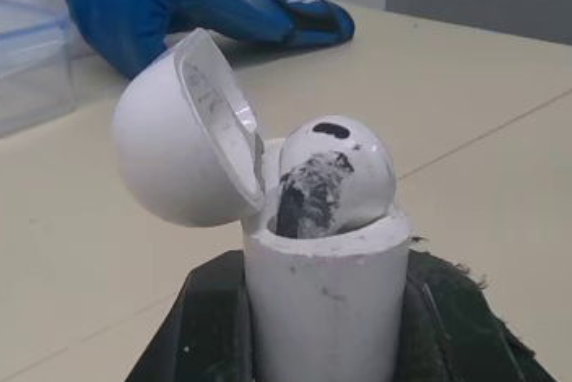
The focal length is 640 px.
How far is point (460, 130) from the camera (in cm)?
45.3
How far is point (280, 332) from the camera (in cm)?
7.5
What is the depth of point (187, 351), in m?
0.066
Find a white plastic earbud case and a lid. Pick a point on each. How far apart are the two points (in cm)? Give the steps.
White plastic earbud case: pixel (195, 163), depth ~ 6.7 cm
Lid: pixel (186, 130), depth ~ 6.6 cm
Offset in the image plane ~ 0.3 cm
Depth offset = 6.7 - 6.6 = 0.1 cm
Straight-line distance = sqrt(offset in the image plane**2 + depth offset**2) = sqrt(0.3**2 + 0.1**2) = 0.3 cm
